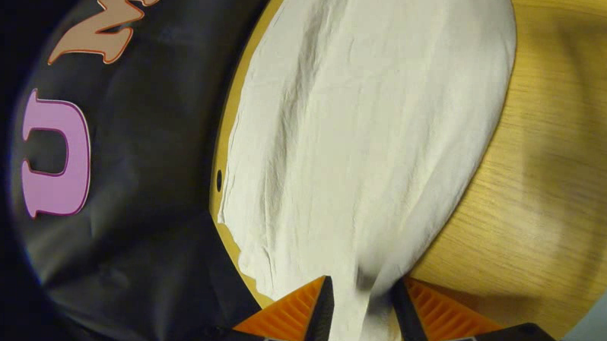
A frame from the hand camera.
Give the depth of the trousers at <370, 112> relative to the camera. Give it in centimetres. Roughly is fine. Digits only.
15

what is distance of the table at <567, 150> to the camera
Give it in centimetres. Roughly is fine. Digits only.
5

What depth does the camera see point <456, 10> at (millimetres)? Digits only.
93

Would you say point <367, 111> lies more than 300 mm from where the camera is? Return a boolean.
False

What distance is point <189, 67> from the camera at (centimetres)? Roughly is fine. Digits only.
49

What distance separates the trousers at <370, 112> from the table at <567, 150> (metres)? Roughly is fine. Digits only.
0.12

